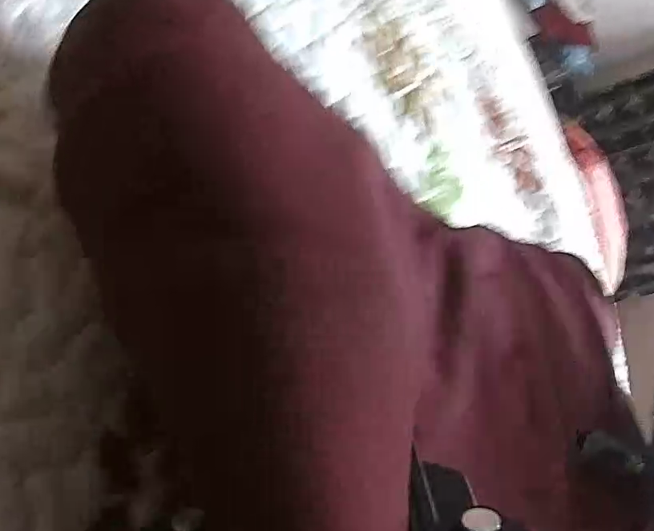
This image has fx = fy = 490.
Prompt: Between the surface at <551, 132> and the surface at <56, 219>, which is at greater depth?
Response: The surface at <551, 132> is farther.

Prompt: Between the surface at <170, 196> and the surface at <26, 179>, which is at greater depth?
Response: The surface at <26, 179> is farther.

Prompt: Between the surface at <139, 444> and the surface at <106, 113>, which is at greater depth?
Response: The surface at <139, 444> is farther.

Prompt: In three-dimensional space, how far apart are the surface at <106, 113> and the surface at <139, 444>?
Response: Just about 83 mm.

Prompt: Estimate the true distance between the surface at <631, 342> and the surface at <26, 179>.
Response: Straight line: 2721 mm.

